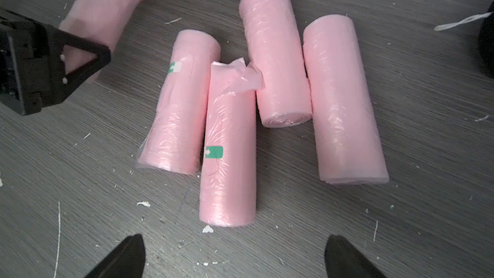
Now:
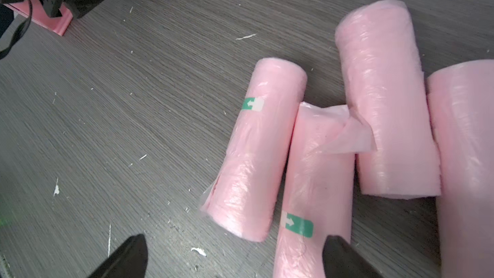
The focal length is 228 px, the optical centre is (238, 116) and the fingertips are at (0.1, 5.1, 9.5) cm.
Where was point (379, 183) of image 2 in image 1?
[270, 110]
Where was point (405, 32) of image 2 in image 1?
[281, 1]
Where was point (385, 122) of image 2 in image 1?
[271, 66]
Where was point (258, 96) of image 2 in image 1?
[177, 61]
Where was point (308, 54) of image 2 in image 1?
[224, 29]
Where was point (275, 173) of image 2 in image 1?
[197, 120]
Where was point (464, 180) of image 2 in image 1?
[324, 98]
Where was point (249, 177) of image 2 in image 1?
[174, 123]
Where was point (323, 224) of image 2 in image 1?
[232, 146]
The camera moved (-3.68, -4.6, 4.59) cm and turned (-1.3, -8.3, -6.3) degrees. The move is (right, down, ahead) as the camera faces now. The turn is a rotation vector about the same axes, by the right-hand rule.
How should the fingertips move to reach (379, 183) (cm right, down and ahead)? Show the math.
In image 1: (270, 110)
Lens distortion: small
With the camera's turn undone = (270, 110) rotated by (1.3, 8.3, 6.3) degrees = (305, 110)
Parallax in x = 305 - 379 = -74 px
Pixels from centre = 305 - 238 = 67 px
Depth = (focal length * move right - pixels from centre * move ahead) / parallax = (228 * (-3.68) - 67 * 4.59) / (-74) = (-839.04 - 307.53) / (-74) = -1146.57 / (-74) = 15.5 cm
Right of the camera ≈ 9.6 cm
Down from the camera ≈ 4.2 cm
From the fingertips = (right, down, depth) - fingertips = (9.6, 4.2, 15.5) - (0.1, 5.1, 9.5) = (9.5, -0.9, 6.0) cm
Would the fingertips close on that exact spot? no
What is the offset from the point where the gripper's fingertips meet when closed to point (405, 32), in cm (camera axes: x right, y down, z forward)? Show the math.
In image 1: (281, 1)
Lens distortion: small
With the camera's turn undone = (281, 1) rotated by (1.3, 8.3, 6.3) degrees = (331, -3)
Parallax in x = 331 - 405 = -74 px
Pixels from centre = 331 - 238 = 93 px
Depth = (focal length * move right - pixels from centre * move ahead) / parallax = (228 * (-3.68) - 93 * 4.59) / (-74) = (-839.04 - 426.87) / (-74) = -1265.91 / (-74) = 17.1 cm
Right of the camera ≈ 12.5 cm
Down from the camera ≈ -6.0 cm
From the fingertips = (right, down, depth) - fingertips = (12.5, -6.0, 17.1) - (0.1, 5.1, 9.5) = (12.4, -11.1, 7.6) cm
Would the fingertips close on that exact spot? no
